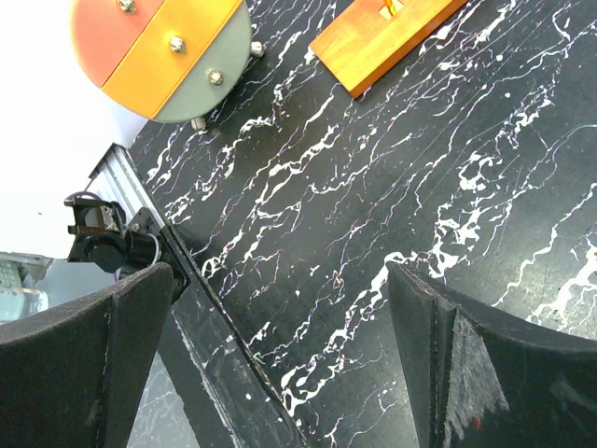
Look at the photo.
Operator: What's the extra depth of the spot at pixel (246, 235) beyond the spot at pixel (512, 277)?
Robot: 0.180 m.
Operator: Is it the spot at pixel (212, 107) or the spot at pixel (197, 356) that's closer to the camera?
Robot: The spot at pixel (197, 356).
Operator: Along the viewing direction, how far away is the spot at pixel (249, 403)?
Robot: 0.440 m.
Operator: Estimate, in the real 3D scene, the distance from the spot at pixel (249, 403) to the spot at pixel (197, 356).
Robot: 0.107 m.
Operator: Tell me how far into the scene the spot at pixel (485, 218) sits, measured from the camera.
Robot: 0.358 m.
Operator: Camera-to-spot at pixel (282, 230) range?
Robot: 0.483 m.
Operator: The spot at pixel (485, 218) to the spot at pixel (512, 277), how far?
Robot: 0.061 m.
